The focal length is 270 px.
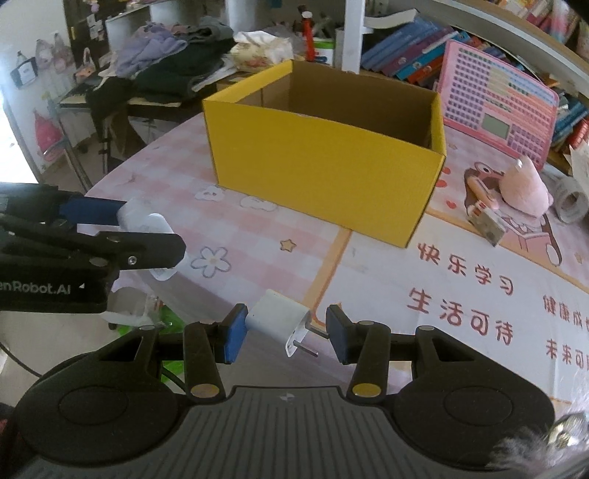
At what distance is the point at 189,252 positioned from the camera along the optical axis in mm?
273

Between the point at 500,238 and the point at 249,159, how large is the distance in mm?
318

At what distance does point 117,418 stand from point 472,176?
1.565 ft

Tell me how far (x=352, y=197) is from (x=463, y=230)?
0.168 metres

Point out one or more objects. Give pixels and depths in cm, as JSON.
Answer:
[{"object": "plug", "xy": [278, 318], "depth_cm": 12.9}]

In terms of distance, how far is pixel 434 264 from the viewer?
0.263m

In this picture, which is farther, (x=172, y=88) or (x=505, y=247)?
(x=172, y=88)

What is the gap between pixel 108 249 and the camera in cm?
9.6

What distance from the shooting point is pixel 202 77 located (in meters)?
0.516

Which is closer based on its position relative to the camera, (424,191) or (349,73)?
(424,191)

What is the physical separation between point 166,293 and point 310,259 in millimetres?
158

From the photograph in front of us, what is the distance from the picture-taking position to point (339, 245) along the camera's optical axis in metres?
0.279

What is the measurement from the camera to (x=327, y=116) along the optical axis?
413mm

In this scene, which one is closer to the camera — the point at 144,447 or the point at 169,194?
the point at 144,447

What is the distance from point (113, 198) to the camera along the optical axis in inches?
13.11

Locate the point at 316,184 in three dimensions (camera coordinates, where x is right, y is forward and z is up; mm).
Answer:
(31, 267, 60)

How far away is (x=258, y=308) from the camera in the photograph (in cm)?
13.3

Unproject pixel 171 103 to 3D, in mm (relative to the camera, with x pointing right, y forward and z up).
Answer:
(-252, 518, 316)
